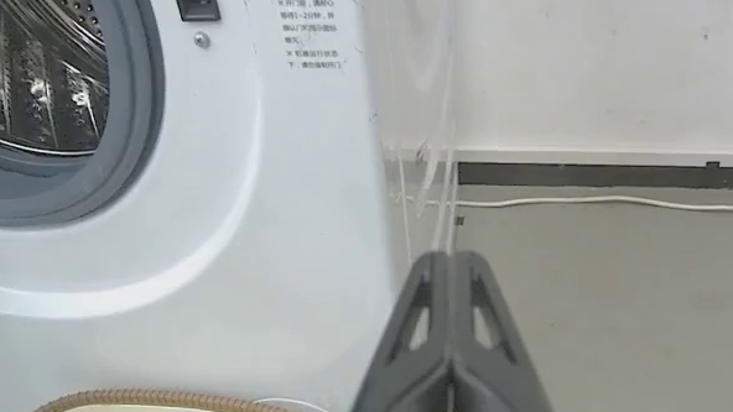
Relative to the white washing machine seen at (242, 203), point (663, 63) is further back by 39.8 centimeters.
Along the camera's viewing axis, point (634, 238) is 84.2 centimeters out.
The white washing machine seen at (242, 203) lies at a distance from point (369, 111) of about 11.5 centimeters.
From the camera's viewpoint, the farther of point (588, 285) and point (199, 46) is point (588, 285).
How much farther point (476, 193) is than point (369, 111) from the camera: 62.5 centimeters.
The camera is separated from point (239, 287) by 45.2 centimeters.
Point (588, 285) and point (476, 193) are 25.5 centimeters apart.
